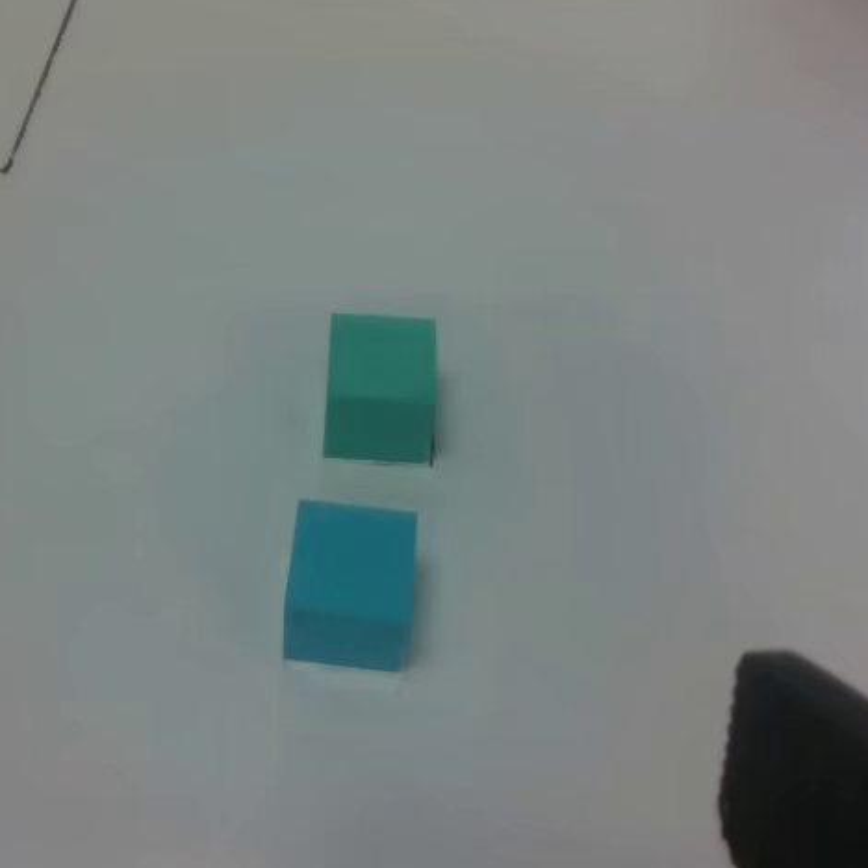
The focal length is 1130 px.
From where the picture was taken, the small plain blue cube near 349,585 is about 36 cm away.
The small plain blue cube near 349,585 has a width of 4 cm.
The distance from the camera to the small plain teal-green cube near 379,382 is 41 cm.
